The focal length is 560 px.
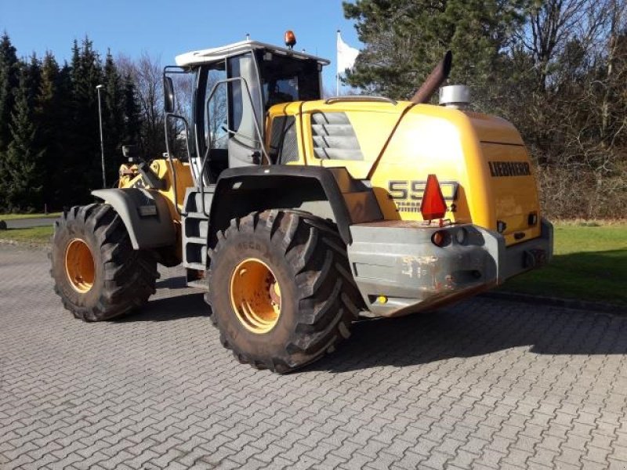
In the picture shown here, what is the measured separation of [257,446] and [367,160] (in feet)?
7.89

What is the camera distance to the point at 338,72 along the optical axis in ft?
66.2

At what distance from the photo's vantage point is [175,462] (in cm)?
323

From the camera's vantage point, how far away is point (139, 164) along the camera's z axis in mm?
6586

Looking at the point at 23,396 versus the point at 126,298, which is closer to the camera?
the point at 23,396

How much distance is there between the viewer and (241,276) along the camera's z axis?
4914 mm

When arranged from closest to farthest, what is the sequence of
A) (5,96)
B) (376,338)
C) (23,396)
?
(23,396) < (376,338) < (5,96)

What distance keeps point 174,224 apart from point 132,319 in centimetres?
125

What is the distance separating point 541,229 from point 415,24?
15.4 meters

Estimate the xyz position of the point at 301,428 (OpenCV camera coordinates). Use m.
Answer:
(-0.08, 1.24, 3.62)

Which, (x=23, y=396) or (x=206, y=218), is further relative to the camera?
(x=206, y=218)

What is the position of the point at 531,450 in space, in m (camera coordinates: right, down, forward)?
(1.26, 1.25, 3.26)

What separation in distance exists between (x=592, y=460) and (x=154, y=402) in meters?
2.87

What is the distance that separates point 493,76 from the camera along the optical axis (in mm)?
18438

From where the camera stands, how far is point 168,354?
17.1 feet

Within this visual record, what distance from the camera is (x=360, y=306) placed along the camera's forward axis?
4.66 meters

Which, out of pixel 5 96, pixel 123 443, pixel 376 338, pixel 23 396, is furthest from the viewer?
pixel 5 96

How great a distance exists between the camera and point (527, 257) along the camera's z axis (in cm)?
471

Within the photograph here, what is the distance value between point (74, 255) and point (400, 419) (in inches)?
181

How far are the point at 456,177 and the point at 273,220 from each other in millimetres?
1458

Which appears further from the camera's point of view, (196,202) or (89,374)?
(196,202)

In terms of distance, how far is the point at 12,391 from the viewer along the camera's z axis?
4406 millimetres

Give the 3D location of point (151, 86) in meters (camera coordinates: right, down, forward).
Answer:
(-12.82, -11.77, 44.72)
